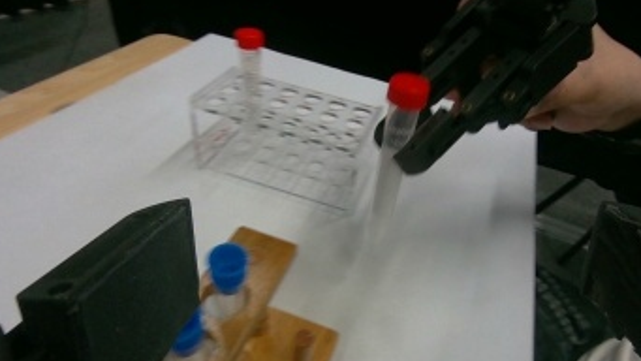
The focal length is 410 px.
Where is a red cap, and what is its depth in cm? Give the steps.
Pixel: (408, 89)
Opposite edges: (390, 87), (427, 94)
Size in pixels = √((427 - 390)² + (94 - 87)²) = 38 px
True size ≈ 1.9 cm
Distance from the camera = focal length × true size / size in pixels = 410 × 1.9 / 38 = 20.5 cm
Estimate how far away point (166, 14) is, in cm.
132.6
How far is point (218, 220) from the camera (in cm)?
34.4
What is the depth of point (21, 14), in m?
1.996
